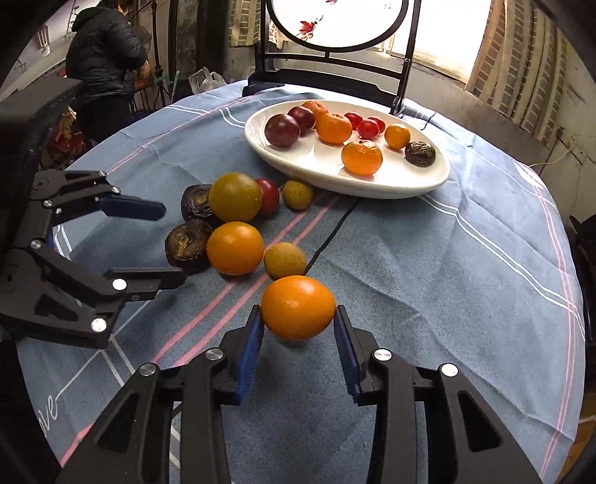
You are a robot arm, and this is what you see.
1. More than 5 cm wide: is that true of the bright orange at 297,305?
no
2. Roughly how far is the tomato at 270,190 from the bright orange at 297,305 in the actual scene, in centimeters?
It comes to 10.9 cm.
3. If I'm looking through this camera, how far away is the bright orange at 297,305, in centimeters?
10.3 cm.
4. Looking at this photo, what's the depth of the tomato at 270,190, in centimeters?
Approximately 18.0 cm.
